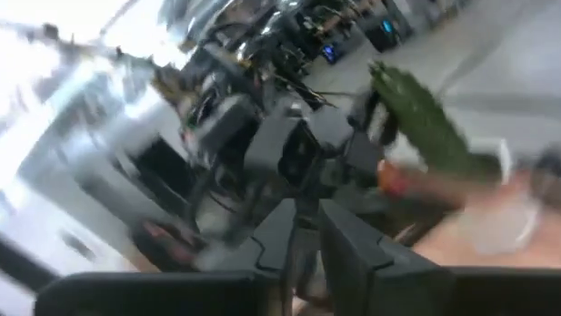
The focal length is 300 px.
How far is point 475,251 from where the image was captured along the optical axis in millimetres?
503

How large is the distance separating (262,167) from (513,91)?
2520 mm

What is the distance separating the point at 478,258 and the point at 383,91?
335 millimetres

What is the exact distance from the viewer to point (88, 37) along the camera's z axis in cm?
366.3

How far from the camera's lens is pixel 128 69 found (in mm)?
4130

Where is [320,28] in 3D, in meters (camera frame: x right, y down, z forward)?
(0.748, -2.413, 5.508)

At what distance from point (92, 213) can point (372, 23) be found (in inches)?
210.25

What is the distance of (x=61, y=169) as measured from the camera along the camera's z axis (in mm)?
4158

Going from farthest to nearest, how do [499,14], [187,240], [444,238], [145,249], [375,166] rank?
[499,14] → [187,240] → [145,249] → [444,238] → [375,166]

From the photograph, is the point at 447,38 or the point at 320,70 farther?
the point at 320,70

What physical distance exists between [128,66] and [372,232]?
4772 millimetres

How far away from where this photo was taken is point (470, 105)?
230.7cm

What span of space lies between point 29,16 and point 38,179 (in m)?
2.102

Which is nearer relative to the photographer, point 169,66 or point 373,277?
point 373,277

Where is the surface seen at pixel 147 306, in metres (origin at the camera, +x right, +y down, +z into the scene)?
(-0.016, 0.018, 0.035)

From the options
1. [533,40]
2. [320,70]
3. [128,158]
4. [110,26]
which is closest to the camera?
[533,40]

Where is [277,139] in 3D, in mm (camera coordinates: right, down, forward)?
(-2, -14, 225)

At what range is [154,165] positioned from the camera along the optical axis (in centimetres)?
447.7

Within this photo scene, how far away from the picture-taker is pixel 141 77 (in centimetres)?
419.4

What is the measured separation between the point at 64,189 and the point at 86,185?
29.1 cm

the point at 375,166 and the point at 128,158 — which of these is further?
the point at 128,158

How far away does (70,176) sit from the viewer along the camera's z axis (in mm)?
4208

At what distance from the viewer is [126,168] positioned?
14.438 ft
